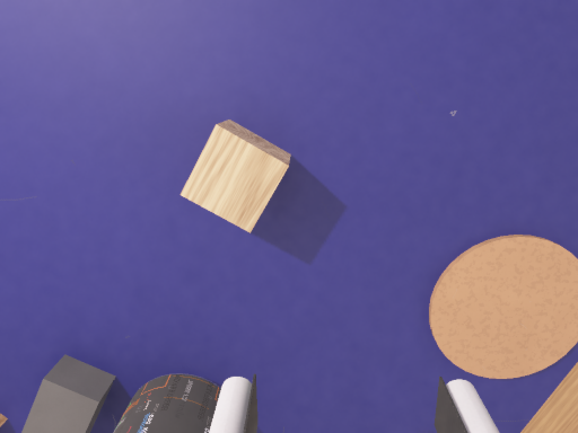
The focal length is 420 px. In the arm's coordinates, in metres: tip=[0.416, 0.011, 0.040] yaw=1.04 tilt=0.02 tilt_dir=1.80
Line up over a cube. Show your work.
Cube: at (236, 174)
Where the gripper would land: (327, 272)
Offset right in the picture ~ -0.045 m
Offset up in the picture ~ 0.066 m
Picture right, in the arm's axes = (cos(yaw), sin(yaw)) = (cos(1.04), sin(1.04)) = (0.506, 0.862)
Picture up, in the arm's axes = (-sin(yaw), cos(yaw)) = (-0.862, 0.506)
Move = offset right * picture right + offset up * picture up = -0.045 * (0.506, 0.862) + 0.066 * (-0.862, 0.506) = (-0.080, -0.005) m
Target = tip + move = (0.416, 0.011) + (-0.080, -0.005) = (0.336, 0.006) m
Length of the move = sqrt((-0.080)**2 + (-0.005)**2) = 0.080 m
Lined up before the move (within 0.02 m)? 0.080 >= 0.02, so no
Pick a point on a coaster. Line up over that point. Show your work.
Coaster: at (507, 307)
Where the gripper would land: (327, 272)
Offset right in the picture ~ 0.106 m
Offset up in the picture ~ -0.021 m
Picture right, in the arm's axes = (cos(yaw), sin(yaw)) = (cos(1.04), sin(1.04)) = (0.506, 0.862)
Picture up, in the arm's axes = (-sin(yaw), cos(yaw)) = (-0.862, 0.506)
Move = offset right * picture right + offset up * picture up = 0.106 * (0.506, 0.862) + (-0.021) * (-0.862, 0.506) = (0.072, 0.081) m
Target = tip + move = (0.416, 0.011) + (0.072, 0.081) = (0.488, 0.092) m
Length of the move = sqrt(0.072**2 + 0.081**2) = 0.108 m
Lined up before the move (within 0.02 m)? 0.108 >= 0.02, so no
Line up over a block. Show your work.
Block: at (69, 398)
Where the gripper would land: (327, 272)
Offset right in the picture ~ -0.153 m
Offset up in the picture ~ -0.070 m
Picture right, in the arm's axes = (cos(yaw), sin(yaw)) = (cos(1.04), sin(1.04)) = (0.506, 0.862)
Picture up, in the arm's axes = (-sin(yaw), cos(yaw)) = (-0.862, 0.506)
Move = offset right * picture right + offset up * picture up = -0.153 * (0.506, 0.862) + (-0.070) * (-0.862, 0.506) = (-0.017, -0.167) m
Target = tip + move = (0.416, 0.011) + (-0.017, -0.167) = (0.399, -0.156) m
Length of the move = sqrt((-0.017)**2 + (-0.167)**2) = 0.168 m
Lined up before the move (within 0.02 m)? 0.168 >= 0.02, so no
